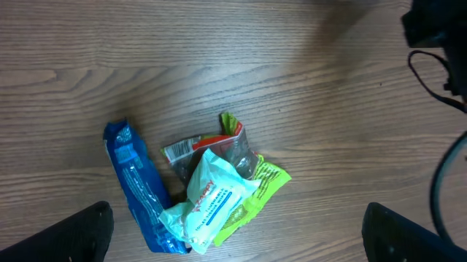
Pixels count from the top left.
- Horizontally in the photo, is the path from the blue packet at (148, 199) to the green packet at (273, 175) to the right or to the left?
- right
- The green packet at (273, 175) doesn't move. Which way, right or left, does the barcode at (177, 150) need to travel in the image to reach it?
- right
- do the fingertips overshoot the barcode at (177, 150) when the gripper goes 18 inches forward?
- yes
